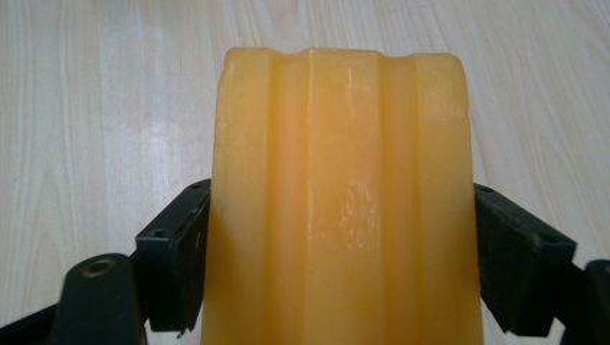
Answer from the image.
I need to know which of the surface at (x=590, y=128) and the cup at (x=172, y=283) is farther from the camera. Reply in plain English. I can't spot any cup.
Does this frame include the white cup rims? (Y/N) N
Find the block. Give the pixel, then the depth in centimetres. (x=338, y=180), 8 centimetres
